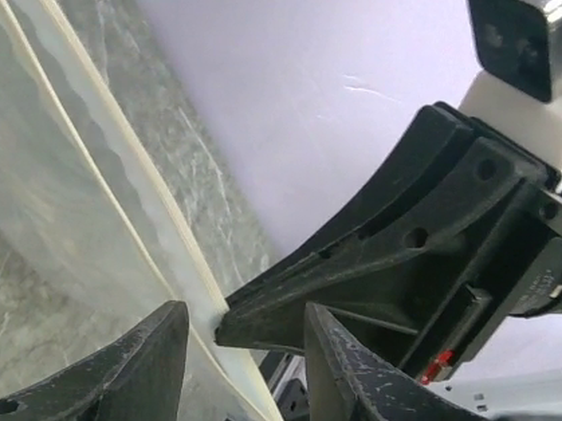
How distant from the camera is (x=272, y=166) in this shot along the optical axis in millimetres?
763

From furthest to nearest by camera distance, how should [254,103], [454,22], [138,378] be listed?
[254,103] → [454,22] → [138,378]

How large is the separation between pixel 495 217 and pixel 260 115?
0.587 metres

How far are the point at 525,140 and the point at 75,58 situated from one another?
0.510ft

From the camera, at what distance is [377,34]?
676 mm

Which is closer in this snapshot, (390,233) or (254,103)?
(390,233)

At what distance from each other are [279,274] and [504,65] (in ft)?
0.369

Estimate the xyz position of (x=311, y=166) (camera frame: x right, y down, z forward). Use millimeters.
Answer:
(43, -60, 746)

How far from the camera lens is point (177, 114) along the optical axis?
675 millimetres

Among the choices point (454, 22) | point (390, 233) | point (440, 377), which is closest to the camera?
point (390, 233)

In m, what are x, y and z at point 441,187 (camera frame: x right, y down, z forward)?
(0.058, -0.008, 0.191)

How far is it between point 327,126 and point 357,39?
11.5 cm

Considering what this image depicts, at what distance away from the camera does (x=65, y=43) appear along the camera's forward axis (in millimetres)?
143

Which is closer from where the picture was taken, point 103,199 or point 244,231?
point 103,199

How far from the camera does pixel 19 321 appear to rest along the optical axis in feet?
1.157

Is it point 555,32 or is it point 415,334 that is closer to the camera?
point 555,32

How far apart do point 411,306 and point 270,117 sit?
1.855ft

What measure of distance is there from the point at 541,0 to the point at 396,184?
0.244 ft

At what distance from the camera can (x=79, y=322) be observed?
396mm

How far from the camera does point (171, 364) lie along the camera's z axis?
0.131 metres

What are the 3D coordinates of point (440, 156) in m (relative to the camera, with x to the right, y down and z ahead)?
(0.059, -0.020, 0.198)

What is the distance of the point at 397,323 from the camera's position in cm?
20.6

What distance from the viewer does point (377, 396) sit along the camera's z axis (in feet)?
0.288
